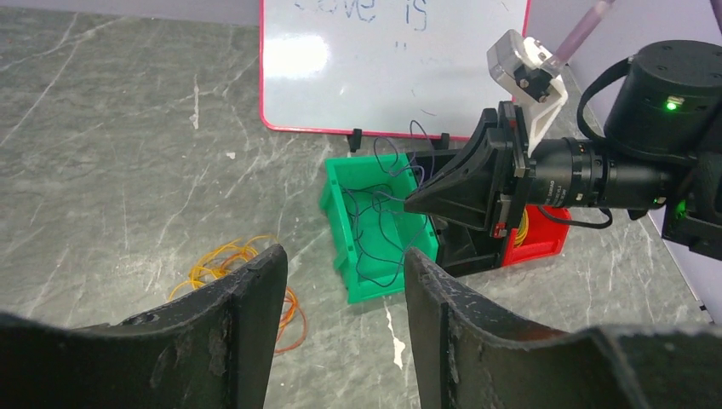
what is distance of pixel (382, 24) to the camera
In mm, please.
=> 546 mm
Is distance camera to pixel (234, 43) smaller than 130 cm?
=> yes
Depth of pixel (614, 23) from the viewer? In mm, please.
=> 818 mm
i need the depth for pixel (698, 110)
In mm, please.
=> 226 mm
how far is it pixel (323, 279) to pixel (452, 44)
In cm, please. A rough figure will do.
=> 41 cm
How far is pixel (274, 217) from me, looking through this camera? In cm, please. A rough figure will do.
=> 51 cm
